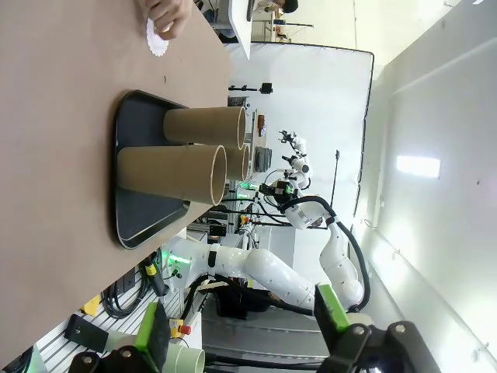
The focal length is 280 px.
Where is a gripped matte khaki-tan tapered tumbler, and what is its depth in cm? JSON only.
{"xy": [189, 172], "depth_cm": 36.4}
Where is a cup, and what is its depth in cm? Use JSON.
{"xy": [237, 158], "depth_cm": 60.3}
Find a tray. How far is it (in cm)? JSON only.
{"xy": [140, 214], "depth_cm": 48.6}
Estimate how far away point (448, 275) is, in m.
1.84
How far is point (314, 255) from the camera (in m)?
3.62
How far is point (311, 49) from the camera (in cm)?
318.1
